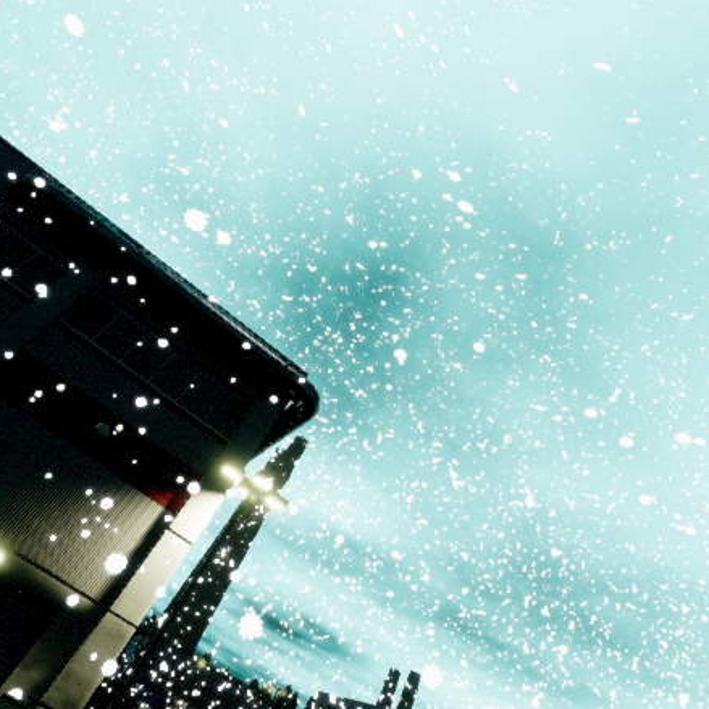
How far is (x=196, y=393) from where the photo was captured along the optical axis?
19.3 meters

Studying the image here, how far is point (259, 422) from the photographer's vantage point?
1972cm

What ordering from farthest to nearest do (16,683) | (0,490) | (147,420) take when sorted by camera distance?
(147,420), (0,490), (16,683)

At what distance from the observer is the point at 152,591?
16.2 meters

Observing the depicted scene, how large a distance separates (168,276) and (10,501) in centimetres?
832

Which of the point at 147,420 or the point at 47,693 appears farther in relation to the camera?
the point at 147,420

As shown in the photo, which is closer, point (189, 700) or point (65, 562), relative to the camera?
point (65, 562)

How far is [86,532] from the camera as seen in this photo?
401 inches

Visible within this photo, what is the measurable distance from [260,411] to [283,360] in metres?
2.05

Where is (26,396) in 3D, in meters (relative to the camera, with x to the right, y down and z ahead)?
(-10.07, 1.23, 16.66)

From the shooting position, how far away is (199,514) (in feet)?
57.6

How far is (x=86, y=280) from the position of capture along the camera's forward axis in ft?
61.0

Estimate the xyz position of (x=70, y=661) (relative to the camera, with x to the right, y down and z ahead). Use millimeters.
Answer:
(-7508, 8090, 14758)

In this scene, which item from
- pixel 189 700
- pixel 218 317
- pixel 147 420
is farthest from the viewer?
pixel 189 700

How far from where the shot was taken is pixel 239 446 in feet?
62.4

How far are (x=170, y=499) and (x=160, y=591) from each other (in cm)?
1062

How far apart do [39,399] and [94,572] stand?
5.49 meters

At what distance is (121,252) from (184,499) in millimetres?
8776

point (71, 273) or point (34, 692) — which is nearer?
point (34, 692)

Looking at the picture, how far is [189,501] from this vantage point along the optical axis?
17572mm

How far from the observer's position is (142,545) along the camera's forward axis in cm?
1669

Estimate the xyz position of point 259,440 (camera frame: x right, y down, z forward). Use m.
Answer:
(-3.46, 3.08, 19.46)

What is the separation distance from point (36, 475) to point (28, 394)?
2514 millimetres
